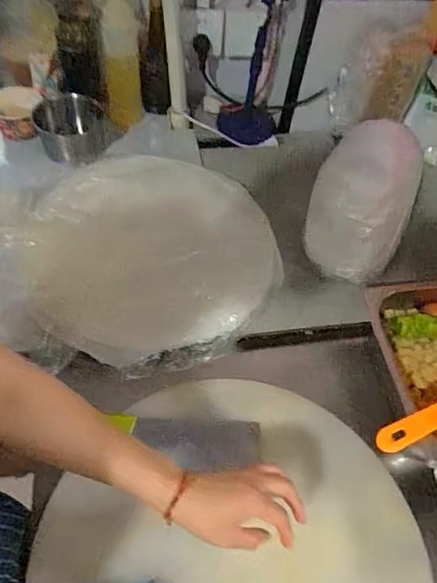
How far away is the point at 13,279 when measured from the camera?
65.5 cm

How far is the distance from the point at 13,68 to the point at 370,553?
1.111m

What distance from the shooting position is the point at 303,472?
2.094 ft

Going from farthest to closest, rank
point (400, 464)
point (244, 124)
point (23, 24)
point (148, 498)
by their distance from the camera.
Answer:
point (244, 124), point (23, 24), point (400, 464), point (148, 498)

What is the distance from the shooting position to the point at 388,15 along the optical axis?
0.844 m

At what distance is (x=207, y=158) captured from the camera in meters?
0.988

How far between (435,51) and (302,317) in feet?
1.727

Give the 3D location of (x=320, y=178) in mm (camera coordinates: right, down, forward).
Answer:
(152, -169, 703)

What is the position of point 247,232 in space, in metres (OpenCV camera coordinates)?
(0.049, -0.101, 0.798)

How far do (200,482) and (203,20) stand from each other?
84.3cm

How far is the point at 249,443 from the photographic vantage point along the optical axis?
2.138 ft

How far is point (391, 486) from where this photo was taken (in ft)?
2.073

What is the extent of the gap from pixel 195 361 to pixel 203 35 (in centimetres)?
66.4

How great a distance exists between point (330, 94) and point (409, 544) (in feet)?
2.553

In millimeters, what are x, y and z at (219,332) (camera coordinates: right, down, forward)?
(2, 61, 701)

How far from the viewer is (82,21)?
834mm

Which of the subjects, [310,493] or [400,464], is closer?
[310,493]

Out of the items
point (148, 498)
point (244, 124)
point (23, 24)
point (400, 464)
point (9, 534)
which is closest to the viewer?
point (148, 498)

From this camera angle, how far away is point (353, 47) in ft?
2.752

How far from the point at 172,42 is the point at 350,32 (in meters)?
0.332

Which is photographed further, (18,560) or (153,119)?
(153,119)

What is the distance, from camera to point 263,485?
0.493 meters
